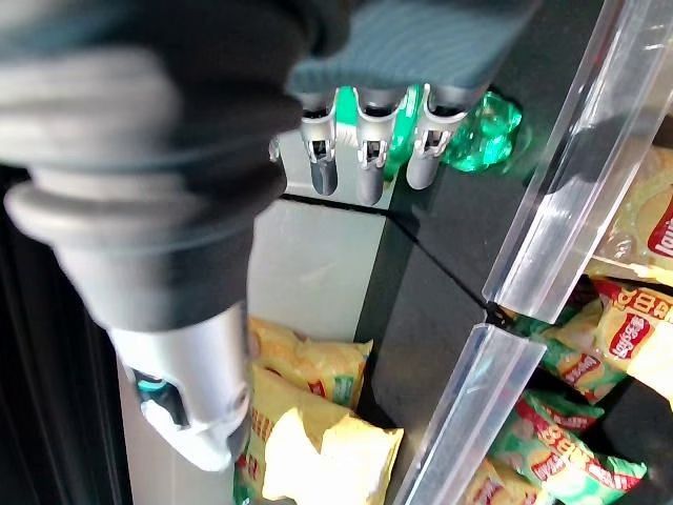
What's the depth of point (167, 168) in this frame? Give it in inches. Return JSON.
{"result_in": 2.0}
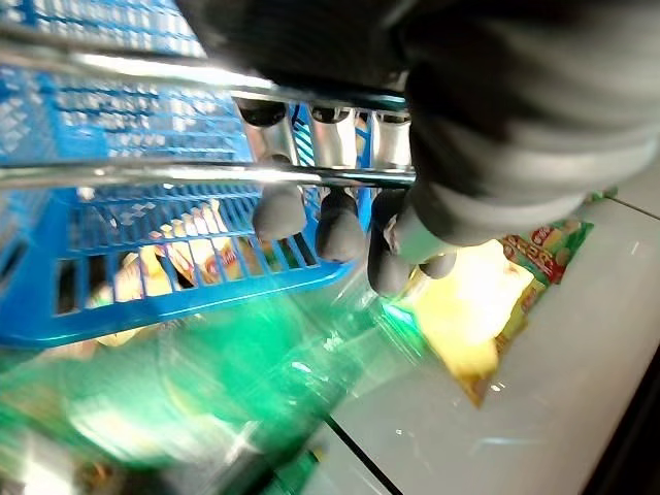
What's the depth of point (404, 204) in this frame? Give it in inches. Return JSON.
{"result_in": 3.7}
